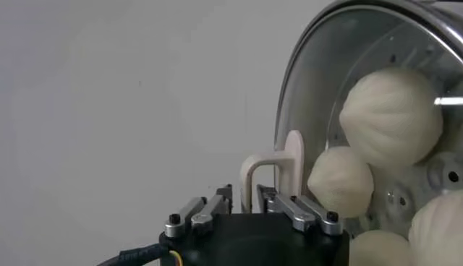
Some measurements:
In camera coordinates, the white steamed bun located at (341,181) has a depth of 237 mm.
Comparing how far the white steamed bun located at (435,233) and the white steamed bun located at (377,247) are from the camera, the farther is the white steamed bun located at (377,247).
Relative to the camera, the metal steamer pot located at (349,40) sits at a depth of 216 mm.
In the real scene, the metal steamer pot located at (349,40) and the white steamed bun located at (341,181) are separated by 134 mm, point to point.
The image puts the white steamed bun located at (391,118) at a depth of 162 mm.
